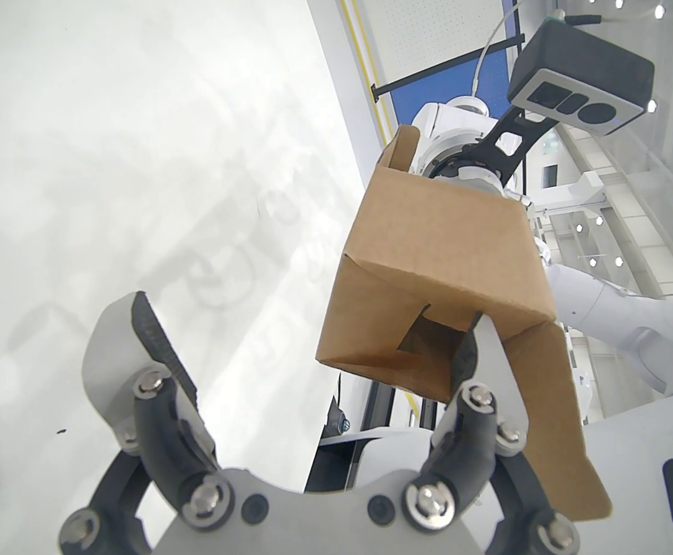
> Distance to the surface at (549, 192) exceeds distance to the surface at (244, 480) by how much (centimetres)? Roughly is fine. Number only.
516
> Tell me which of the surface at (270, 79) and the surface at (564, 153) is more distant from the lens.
surface at (564, 153)
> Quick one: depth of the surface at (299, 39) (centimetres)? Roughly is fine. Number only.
45
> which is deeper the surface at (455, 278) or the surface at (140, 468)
surface at (455, 278)
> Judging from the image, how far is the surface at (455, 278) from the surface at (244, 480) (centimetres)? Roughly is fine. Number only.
9
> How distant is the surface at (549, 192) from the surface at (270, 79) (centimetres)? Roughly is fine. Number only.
624
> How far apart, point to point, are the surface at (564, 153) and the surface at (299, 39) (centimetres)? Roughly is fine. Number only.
642
